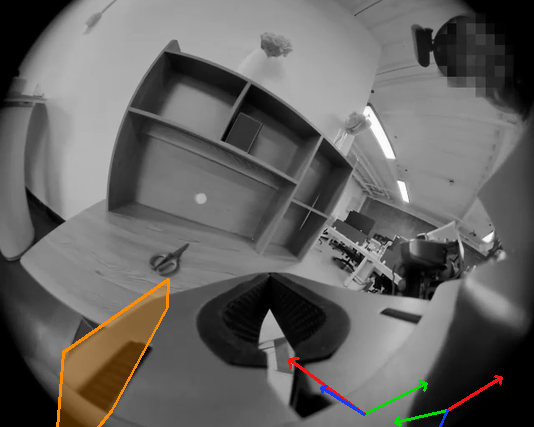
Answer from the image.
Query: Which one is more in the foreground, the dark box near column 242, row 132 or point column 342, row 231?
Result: the dark box near column 242, row 132
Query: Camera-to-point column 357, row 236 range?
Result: 2059 mm
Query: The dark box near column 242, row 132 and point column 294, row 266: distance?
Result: 568 mm
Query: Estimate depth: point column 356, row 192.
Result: 4255 mm
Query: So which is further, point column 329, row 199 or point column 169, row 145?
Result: point column 329, row 199
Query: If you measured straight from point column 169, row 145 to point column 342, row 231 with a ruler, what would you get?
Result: 2850 mm
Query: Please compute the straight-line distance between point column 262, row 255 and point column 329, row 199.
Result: 425 mm
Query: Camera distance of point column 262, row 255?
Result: 510 mm
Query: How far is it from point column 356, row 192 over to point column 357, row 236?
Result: 3087 mm
